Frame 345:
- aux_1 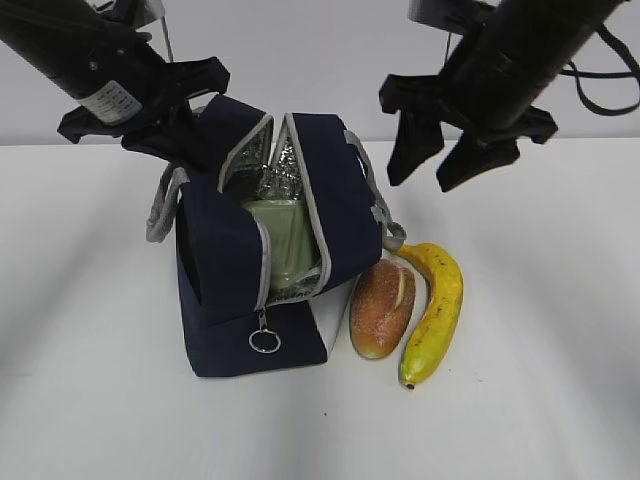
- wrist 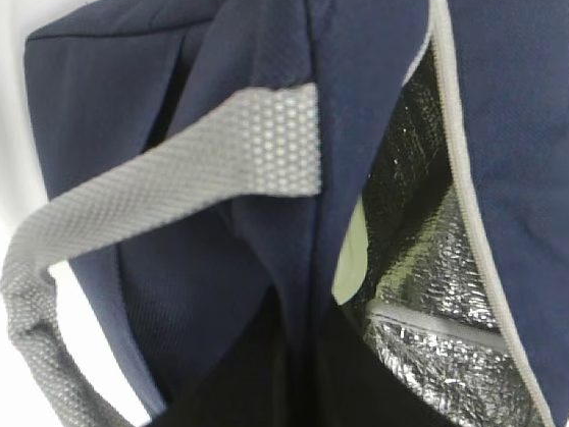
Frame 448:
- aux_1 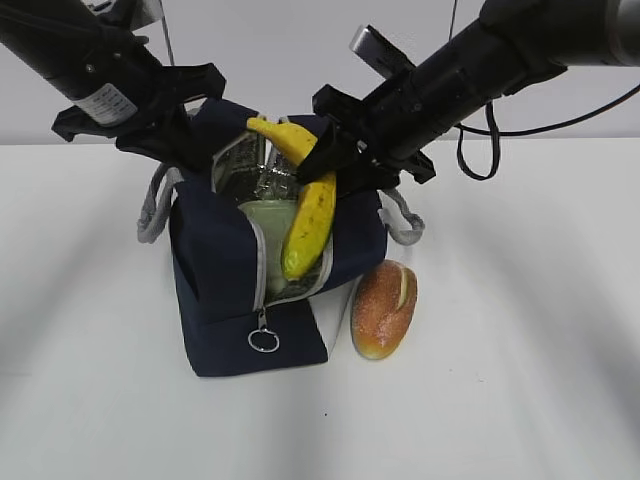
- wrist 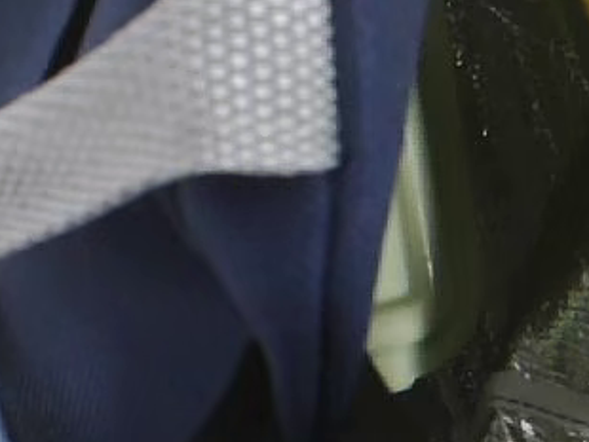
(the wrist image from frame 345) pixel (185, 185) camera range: 0.097 m.
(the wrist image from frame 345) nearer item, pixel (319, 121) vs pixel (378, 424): Pixel (378, 424).
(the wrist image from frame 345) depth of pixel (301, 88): 0.089 m.
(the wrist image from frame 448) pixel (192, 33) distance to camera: 0.087 m.
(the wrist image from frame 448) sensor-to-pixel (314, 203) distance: 0.092 m.
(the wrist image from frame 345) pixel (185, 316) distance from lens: 0.138 m.
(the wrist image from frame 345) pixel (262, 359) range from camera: 0.084 m.
